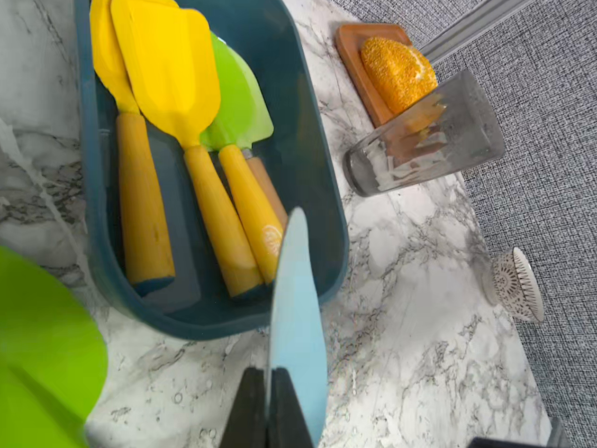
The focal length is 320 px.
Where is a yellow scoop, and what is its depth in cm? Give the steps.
Location: (162, 35)
Edge pixels: (154, 2), (238, 295)
Size in the image = sqrt((238 - 154)**2 + (295 - 2)**2) = 305 px
Real size ~ 18.7 cm
Distance from the camera = focal length * real size / size in the image = 320 * 18.7 / 305 = 19.6 cm
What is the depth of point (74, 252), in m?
0.168
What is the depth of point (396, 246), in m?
0.386
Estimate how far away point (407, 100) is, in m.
0.463
